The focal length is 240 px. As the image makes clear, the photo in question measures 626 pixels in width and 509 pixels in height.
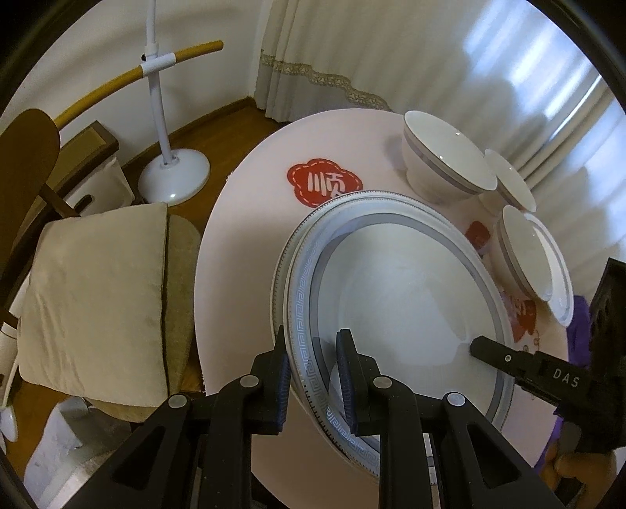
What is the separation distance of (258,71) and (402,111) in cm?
89.8

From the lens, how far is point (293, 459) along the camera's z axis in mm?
134

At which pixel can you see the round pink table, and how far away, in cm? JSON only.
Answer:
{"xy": [242, 235], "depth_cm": 19.0}

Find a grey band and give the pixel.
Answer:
[461,256]

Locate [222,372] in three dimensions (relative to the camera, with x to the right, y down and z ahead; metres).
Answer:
(-0.061, 0.066, 0.145)

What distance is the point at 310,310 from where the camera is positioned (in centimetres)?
13.2

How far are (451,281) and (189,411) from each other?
204 millimetres

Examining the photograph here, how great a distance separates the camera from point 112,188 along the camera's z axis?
26.02 inches

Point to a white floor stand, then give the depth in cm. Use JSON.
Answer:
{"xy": [172, 172], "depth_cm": 92.3}

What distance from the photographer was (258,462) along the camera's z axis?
128mm

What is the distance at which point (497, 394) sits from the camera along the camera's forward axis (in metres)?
0.143

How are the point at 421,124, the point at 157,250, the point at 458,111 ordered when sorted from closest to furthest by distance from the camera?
the point at 421,124, the point at 157,250, the point at 458,111

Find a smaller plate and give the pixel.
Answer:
(561, 290)

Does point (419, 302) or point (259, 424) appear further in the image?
point (419, 302)

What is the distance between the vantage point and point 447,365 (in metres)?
0.156

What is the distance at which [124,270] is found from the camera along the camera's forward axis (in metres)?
0.370

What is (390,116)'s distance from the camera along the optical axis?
1.169ft

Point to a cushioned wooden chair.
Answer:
(94, 282)

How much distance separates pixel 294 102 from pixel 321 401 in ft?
4.720

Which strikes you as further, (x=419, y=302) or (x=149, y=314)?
(x=149, y=314)

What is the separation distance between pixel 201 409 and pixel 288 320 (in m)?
0.060

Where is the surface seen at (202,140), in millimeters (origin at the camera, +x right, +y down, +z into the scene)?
(-624, -737, 1128)
